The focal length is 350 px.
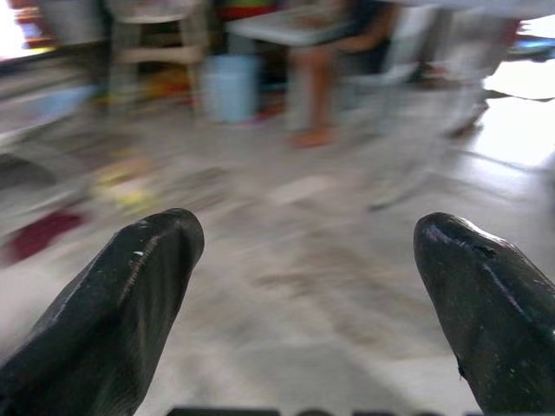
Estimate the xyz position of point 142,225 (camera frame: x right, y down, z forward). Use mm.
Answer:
(-32, 4, 81)

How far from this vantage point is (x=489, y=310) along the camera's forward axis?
0.215ft

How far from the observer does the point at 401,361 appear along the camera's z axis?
894mm

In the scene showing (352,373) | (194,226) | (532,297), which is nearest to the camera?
(532,297)

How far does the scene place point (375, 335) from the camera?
0.943 m

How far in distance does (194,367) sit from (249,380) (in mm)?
144

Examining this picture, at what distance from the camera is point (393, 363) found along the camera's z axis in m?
0.891

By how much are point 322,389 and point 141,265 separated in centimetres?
91.0

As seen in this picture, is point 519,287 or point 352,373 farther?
point 352,373

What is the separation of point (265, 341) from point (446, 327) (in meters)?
0.914

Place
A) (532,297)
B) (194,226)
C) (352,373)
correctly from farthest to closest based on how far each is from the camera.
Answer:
(352,373) → (194,226) → (532,297)

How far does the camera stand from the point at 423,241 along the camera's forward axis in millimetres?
100

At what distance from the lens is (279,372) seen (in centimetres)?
88.3

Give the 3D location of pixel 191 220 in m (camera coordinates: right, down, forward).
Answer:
(-0.026, 0.004, 0.104)

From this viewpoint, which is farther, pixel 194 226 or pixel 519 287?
pixel 194 226

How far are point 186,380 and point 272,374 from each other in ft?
0.698

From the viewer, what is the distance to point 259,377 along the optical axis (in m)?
0.876

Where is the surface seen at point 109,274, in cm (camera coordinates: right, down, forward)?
(-3.1, 1.2, 6.5)

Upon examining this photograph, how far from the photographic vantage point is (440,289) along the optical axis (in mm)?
90

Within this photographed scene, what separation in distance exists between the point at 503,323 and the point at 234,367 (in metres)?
0.929

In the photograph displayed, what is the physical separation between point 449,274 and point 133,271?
0.070 m

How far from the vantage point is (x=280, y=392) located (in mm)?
853

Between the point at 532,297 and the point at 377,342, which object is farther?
the point at 377,342
